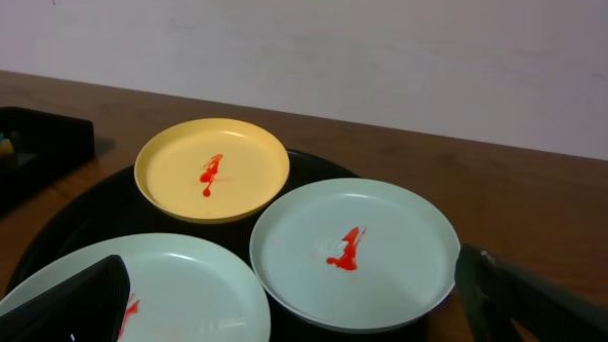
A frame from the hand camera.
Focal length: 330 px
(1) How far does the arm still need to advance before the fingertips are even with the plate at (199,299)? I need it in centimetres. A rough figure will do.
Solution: 13
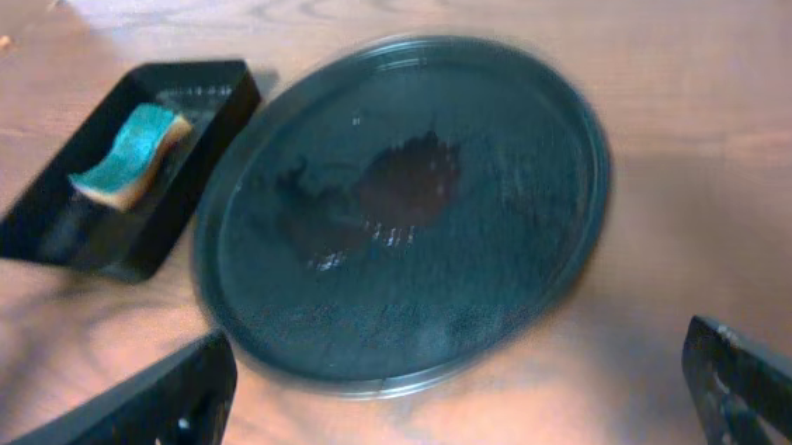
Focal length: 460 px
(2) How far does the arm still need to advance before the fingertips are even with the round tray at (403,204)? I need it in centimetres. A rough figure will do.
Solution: 28
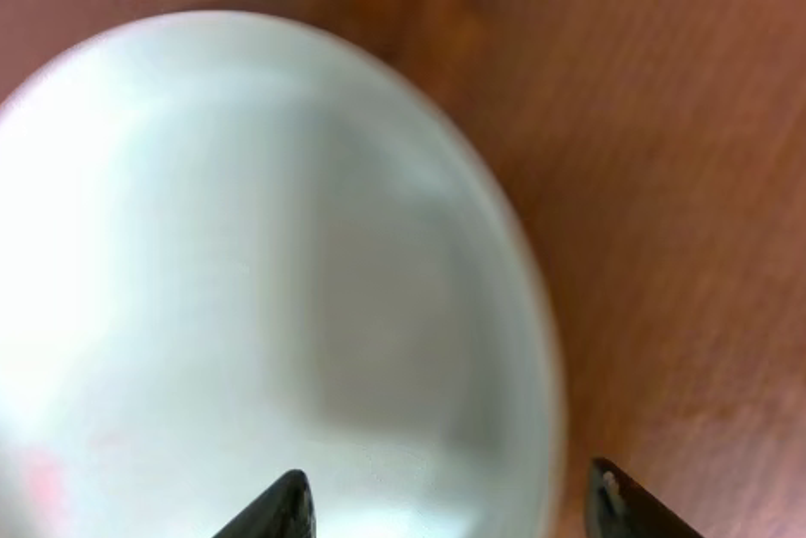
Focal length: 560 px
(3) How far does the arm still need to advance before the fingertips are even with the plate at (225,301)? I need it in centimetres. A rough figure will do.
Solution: 7
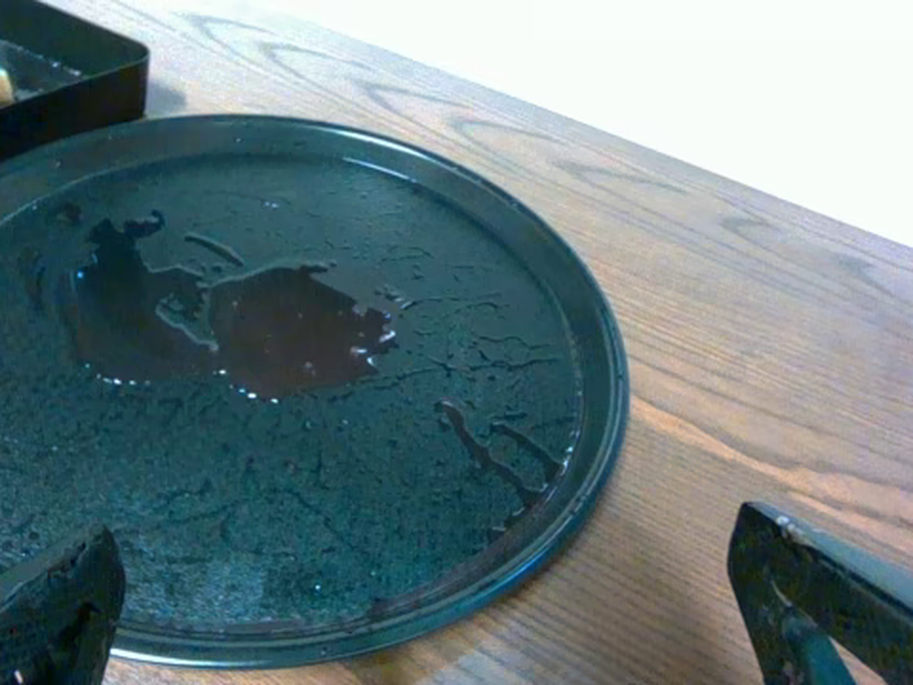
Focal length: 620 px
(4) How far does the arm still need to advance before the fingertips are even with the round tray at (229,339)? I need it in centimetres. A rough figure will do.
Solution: 20
